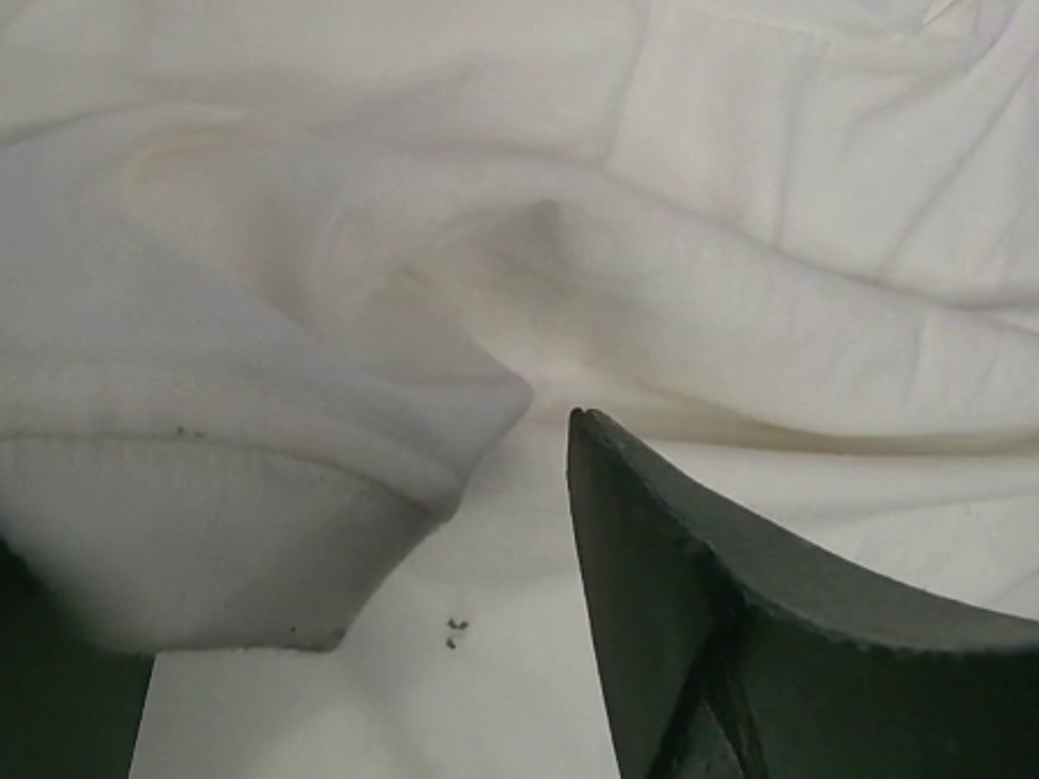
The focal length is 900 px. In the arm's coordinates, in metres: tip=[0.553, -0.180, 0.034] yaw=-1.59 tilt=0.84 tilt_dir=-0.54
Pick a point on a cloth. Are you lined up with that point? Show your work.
Cloth: pixel (345, 102)
Where the gripper would land if lowered straight down: (374, 424)
Error right in the image ≈ 0.006 m (as if seen from straight overhead; perspective puts the point's pixel left of the landing spot)
Error up in the image ≈ 0.054 m
Image right, in the arm's axes = (cos(yaw), sin(yaw)) = (cos(-1.59), sin(-1.59)) = (-0.019, -1.000)
Image up, in the arm's axes = (-sin(yaw), cos(yaw)) = (1.000, -0.019)
Move = error right × image right + error up × image up = 0.006 × (-0.019, -1.000) + 0.054 × (1.000, -0.019) = (0.054, -0.007) m
Goal = tip + move = (0.553, -0.180) + (0.054, -0.007) = (0.607, -0.187) m
Length of the move = √(0.054² + (-0.007)²) = 0.054 m
Lined up (within 0.02 m)? 0.054 ≥ 0.02, so no
